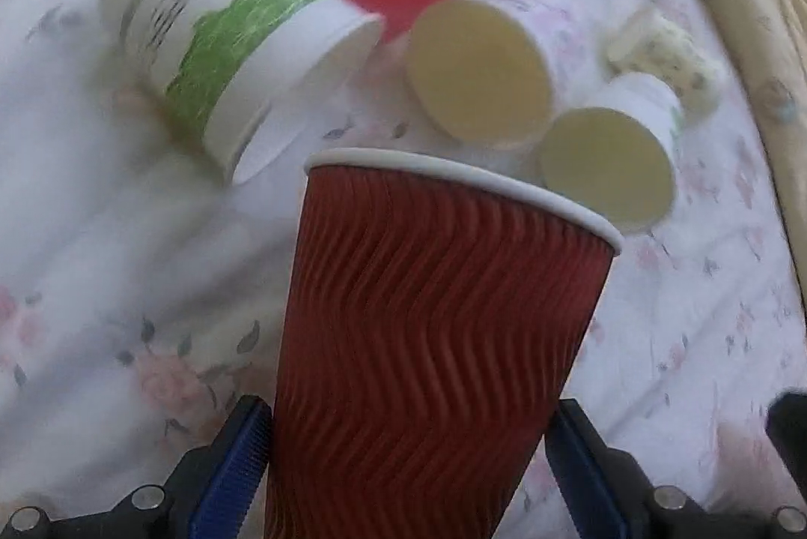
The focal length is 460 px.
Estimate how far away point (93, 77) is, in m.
0.128
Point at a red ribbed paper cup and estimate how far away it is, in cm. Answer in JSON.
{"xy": [448, 286], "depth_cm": 8.2}
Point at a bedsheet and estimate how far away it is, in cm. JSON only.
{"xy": [40, 296], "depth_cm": 11.8}
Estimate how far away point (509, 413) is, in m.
0.089
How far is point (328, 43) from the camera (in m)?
0.107
